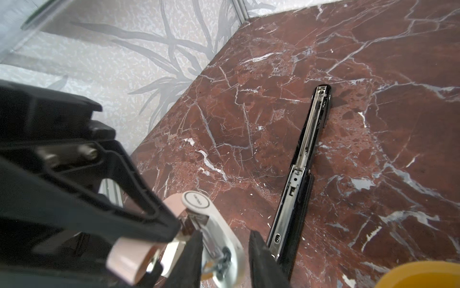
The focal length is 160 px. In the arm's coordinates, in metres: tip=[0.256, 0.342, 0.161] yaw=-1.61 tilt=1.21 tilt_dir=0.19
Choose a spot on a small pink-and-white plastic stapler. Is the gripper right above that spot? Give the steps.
Small pink-and-white plastic stapler: pixel (196, 203)
Going straight down, the gripper lands at: (228, 240)
Error right in the image ≈ -0.021 m
Error up in the image ≈ 0.022 m
Image right, in the arm's axes = (cos(yaw), sin(yaw)) = (cos(-1.61), sin(-1.61)) = (-0.039, -0.999)
Image up, in the arm's axes = (-sin(yaw), cos(yaw)) = (0.999, -0.039)
Move = error right × image right + error up × image up = -0.021 × (-0.039, -0.999) + 0.022 × (0.999, -0.039) = (0.023, 0.020) m
Goal = tip + move = (0.256, 0.342) + (0.023, 0.020) = (0.279, 0.362) m
Distance to move = √(0.023² + 0.020²) = 0.030 m
Lined up (within 0.02 m)? 0.030 ≥ 0.02, so no
